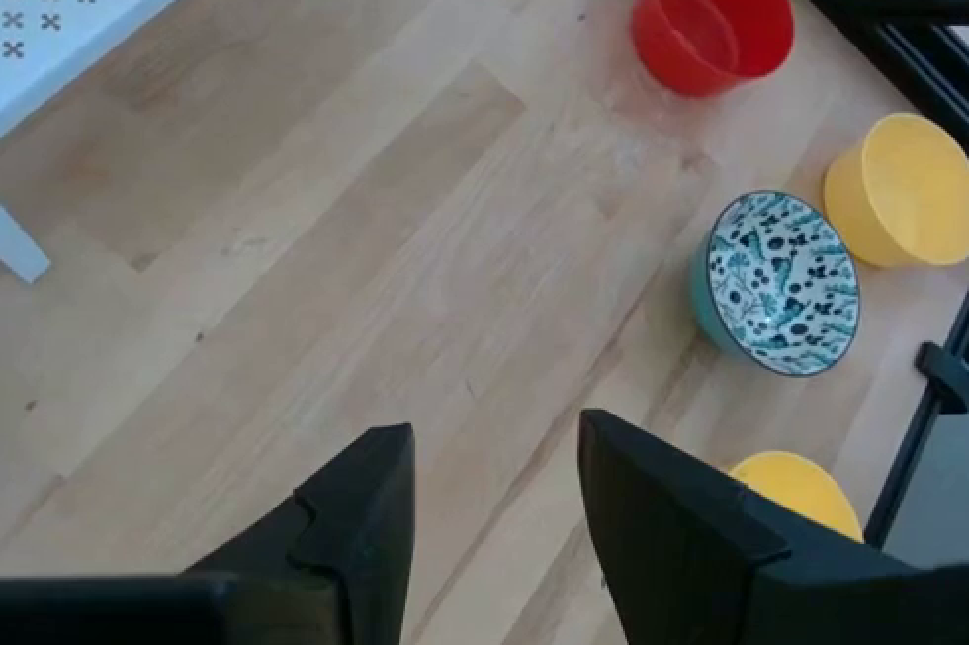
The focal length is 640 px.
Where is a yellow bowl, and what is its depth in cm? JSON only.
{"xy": [904, 204], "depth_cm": 49.9}
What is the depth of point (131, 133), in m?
0.348
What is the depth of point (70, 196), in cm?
33.2
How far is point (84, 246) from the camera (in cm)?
32.9
